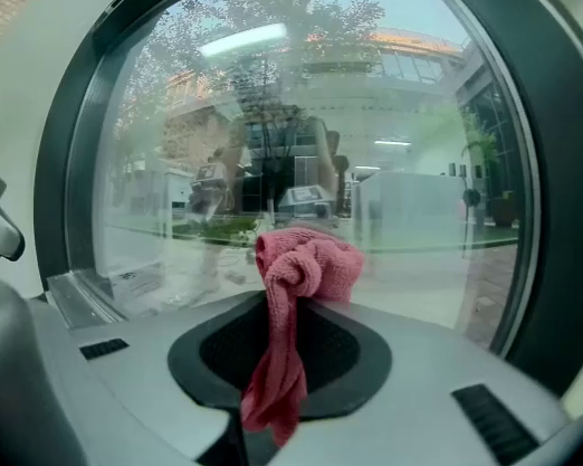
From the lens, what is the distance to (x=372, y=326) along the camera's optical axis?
6.4 centimetres

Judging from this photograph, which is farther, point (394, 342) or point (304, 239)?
point (304, 239)

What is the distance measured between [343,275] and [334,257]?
12 mm

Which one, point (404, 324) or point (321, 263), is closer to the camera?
point (404, 324)

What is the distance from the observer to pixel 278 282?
0.313 ft

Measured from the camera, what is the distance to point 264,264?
0.340ft

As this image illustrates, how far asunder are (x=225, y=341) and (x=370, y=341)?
59mm

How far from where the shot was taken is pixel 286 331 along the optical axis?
0.10 metres

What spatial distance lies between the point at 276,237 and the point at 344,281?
0.05m

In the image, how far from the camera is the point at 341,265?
9.9 cm

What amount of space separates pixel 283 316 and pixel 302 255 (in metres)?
0.04

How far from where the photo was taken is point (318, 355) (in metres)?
0.08

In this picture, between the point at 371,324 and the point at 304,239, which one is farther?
the point at 304,239

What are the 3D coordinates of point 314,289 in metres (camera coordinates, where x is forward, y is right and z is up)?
(0.095, 0.013, -0.033)

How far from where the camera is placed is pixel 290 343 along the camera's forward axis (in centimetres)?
10.0

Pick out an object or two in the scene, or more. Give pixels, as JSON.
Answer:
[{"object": "window glass", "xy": [411, 140]}]

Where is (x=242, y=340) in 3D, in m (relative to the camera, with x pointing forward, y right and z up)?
(0.080, -0.024, -0.056)

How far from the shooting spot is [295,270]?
0.10 meters
